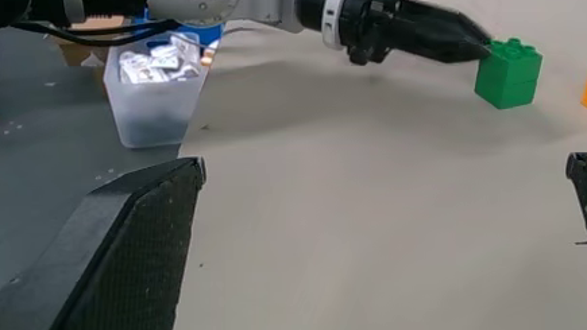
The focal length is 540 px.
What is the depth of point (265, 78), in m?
0.407
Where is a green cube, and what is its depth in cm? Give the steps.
Pixel: (509, 73)
Edges: (500, 108), (516, 40)
Span in the image = sqrt((516 - 500)^2 + (108 - 40)^2) = 70 px
Real span ≈ 4.9 cm
Distance from the camera = focal length * real span / span in the image = 540 * 4.9 / 70 = 37.8 cm
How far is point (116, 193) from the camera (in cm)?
7.9
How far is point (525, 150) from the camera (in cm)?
33.7
